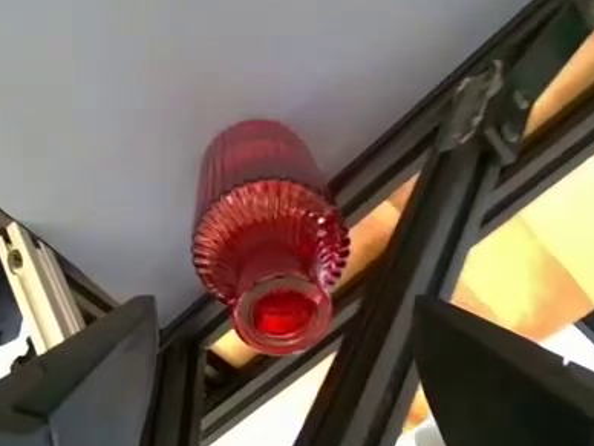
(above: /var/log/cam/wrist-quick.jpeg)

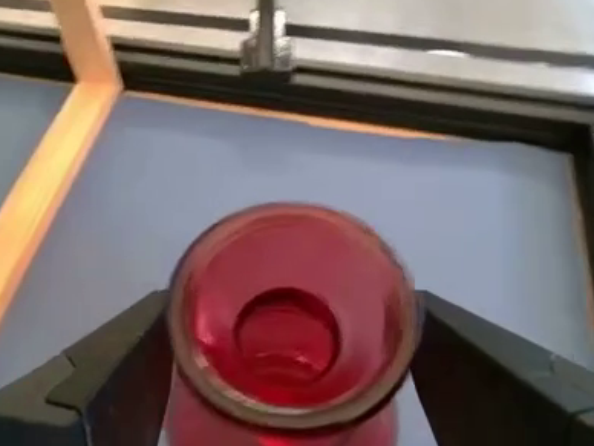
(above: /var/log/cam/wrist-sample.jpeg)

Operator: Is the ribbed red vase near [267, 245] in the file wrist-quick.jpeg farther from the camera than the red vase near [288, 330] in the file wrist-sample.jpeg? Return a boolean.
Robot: true
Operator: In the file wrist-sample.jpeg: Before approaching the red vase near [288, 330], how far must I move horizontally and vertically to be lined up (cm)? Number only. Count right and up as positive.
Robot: 0.0, -0.3
